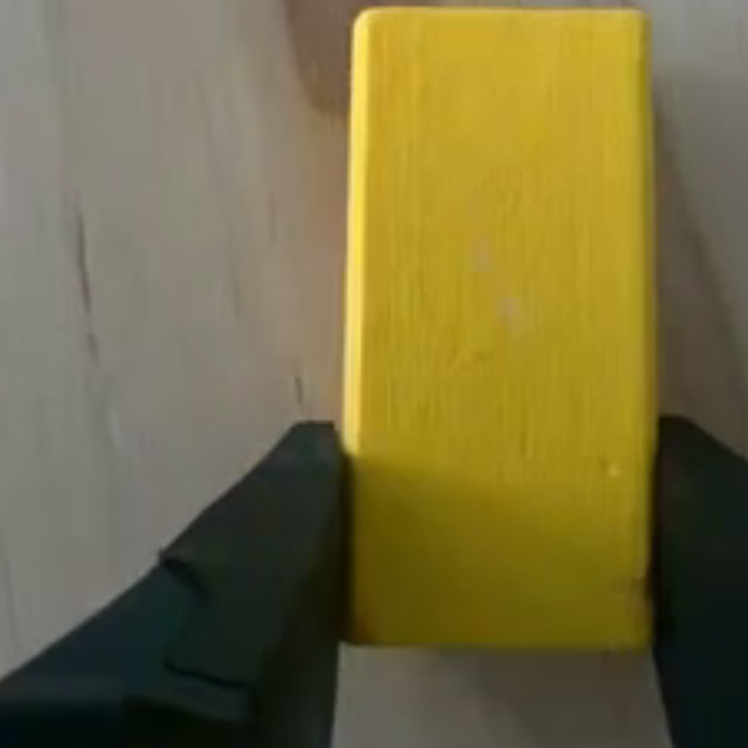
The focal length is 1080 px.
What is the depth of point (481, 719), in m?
0.110
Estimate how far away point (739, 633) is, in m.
0.077
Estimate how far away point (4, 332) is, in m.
0.115
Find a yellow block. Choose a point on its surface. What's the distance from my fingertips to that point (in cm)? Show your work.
Where the fingertips would meet: pixel (493, 481), depth ~ 11.0 cm
Yellow block: pixel (501, 412), depth ~ 9.6 cm
Forward = object depth - fingertip depth = 9.6 - 11.0 = -1.4 cm
Right of the fingertips ~ -0.1 cm
Down from the fingertips ~ -0.9 cm
Total distance = sqrt(forward**2 + right**2 + down**2) = sqrt((-1.4)**2 + (-0.1)**2 + (-0.9)**2) = 1.7 cm
